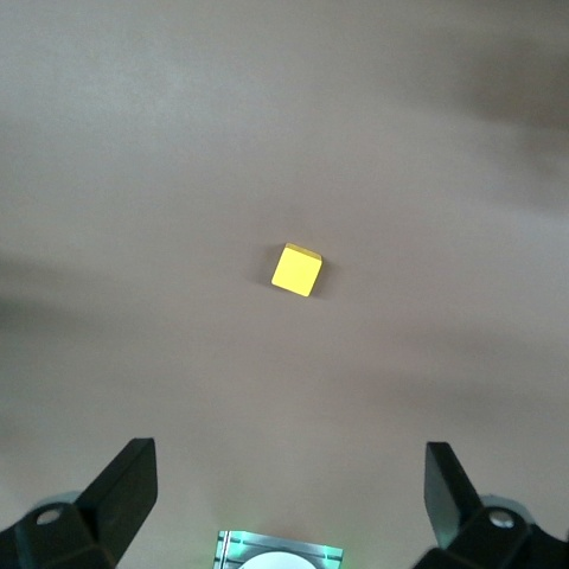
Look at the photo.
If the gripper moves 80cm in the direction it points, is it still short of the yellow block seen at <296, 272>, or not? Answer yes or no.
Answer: No
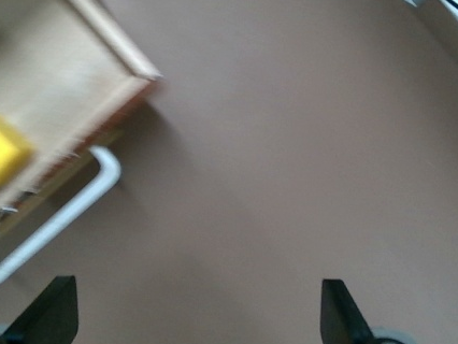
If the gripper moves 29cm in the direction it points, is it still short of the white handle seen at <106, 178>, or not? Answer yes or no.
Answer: No
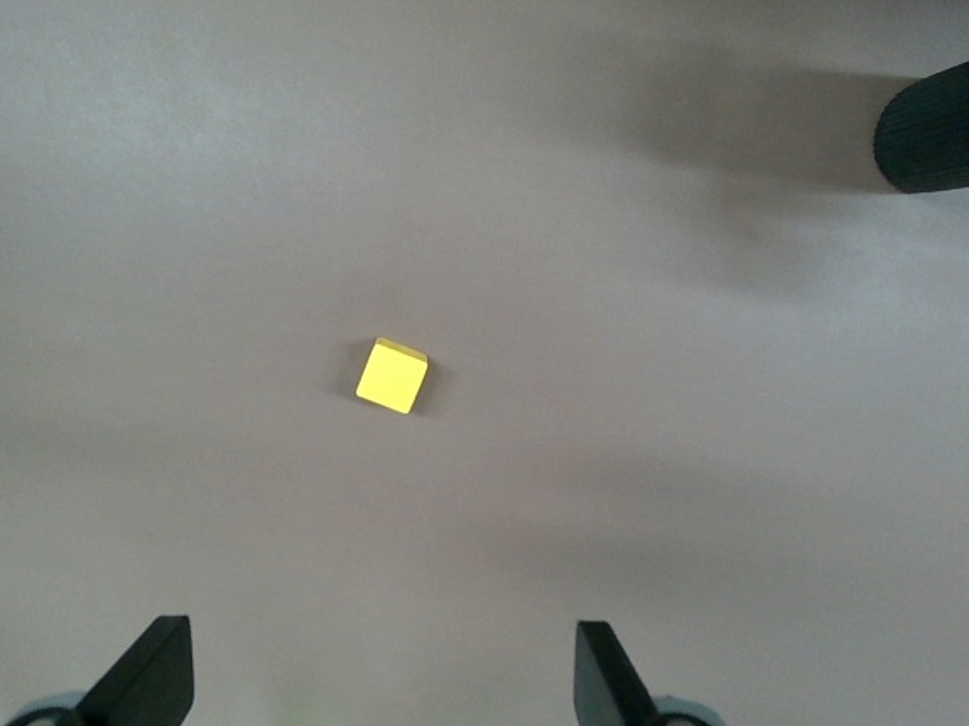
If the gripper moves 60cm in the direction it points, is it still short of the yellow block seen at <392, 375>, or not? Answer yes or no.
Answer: No
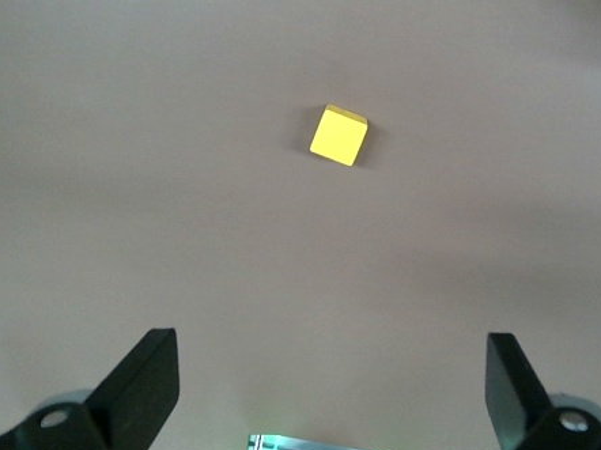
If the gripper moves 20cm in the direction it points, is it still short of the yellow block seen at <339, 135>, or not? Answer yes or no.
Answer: Yes
